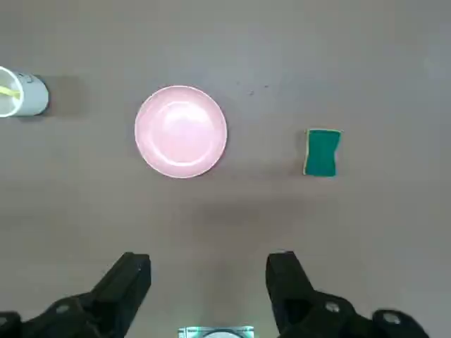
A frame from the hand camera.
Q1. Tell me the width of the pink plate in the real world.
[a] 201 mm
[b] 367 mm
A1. a

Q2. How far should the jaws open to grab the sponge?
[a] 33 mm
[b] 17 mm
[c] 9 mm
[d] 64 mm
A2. d

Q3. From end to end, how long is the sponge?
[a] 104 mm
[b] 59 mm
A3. a

